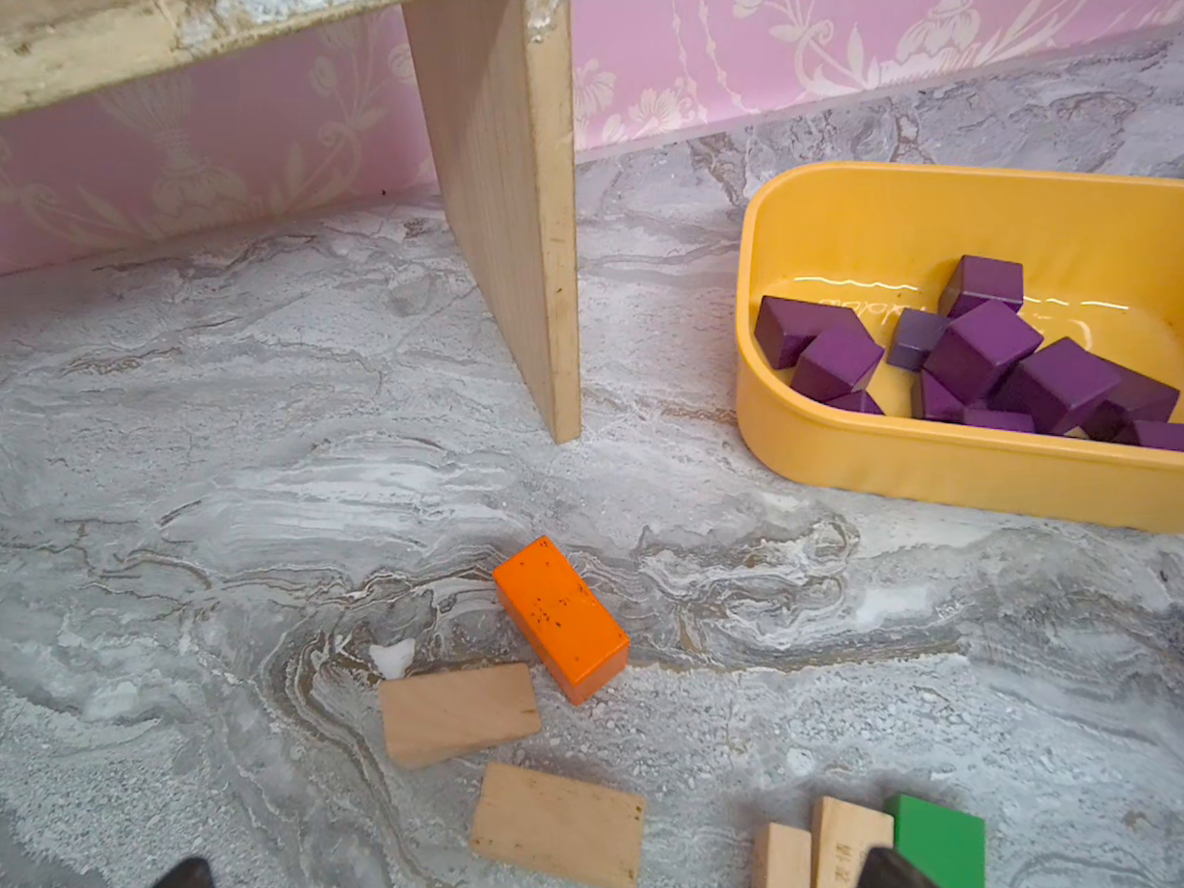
With y pointing up, when moving the mouse from the orange block seen at (558, 618) to the green block seen at (940, 851), is the vertical offset negative or positive?

negative

Which way does the storage bin seen at (974, 477) travel if it's shoved inward, toward the photo's middle, left or right?

left

If the green block seen at (940, 851) and the orange block seen at (558, 618) traded places in a tray, with the orange block seen at (558, 618) moving to where the green block seen at (940, 851) is, which way in the image would the orange block seen at (558, 618) move, right or left?

right

For a person standing where the camera is and facing the same way, which hand, right or left, is nearer to the storage bin seen at (974, 477)?

right

If someone pokes the right side of the green block seen at (940, 851) from the camera's perspective, does it slide farther or closer with respect to the orange block seen at (558, 618)?

closer

In OpenGL-style texture coordinates with v = 0 at the bottom of the image, which has the smaller v, the green block seen at (940, 851) or the orange block seen at (558, 618)?

the green block

